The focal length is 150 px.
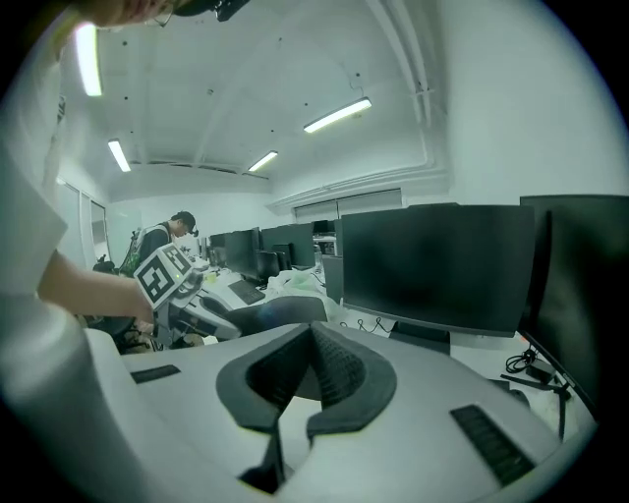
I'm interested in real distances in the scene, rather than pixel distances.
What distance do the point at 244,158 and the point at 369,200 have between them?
3.806 m

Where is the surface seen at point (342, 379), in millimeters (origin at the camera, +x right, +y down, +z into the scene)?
(14, 66, 60)

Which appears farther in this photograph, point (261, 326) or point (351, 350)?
point (261, 326)

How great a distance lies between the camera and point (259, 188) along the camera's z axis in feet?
16.324

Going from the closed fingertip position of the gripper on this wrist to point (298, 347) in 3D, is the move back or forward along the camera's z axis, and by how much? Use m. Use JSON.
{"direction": "back", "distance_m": 0.023}

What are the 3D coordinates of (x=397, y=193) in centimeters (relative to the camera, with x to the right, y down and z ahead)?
(189.2, -126.9, 302.3)

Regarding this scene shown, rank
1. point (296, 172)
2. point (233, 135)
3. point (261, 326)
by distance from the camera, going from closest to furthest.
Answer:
1. point (261, 326)
2. point (233, 135)
3. point (296, 172)

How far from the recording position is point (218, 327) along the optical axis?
19.4 cm

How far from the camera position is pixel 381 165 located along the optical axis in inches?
108.72

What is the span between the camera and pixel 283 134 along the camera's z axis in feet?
9.779

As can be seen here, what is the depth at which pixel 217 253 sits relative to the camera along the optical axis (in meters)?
2.126

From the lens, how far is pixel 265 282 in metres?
1.136

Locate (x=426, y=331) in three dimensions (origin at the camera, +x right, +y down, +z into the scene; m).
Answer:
(0.382, 0.284, 0.401)

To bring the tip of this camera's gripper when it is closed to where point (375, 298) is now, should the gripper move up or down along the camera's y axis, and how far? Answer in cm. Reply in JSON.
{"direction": "down", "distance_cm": 10.1}

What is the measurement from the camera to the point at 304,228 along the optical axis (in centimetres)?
108.6

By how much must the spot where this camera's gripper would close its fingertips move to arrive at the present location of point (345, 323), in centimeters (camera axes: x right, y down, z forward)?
(13.8, 26.4, 47.7)

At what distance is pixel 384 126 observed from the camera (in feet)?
8.085

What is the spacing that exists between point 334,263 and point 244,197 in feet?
16.182

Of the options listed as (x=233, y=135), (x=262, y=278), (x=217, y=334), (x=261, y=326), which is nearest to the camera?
(x=217, y=334)

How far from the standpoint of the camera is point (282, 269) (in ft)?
3.357

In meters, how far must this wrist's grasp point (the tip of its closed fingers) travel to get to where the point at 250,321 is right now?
0.180

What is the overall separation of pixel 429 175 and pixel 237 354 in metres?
3.634

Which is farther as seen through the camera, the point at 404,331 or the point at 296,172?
the point at 296,172

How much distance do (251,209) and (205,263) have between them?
123.58 inches

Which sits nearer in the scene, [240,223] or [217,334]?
[217,334]

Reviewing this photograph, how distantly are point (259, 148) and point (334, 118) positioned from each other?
249.0cm

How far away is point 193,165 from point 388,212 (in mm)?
5155
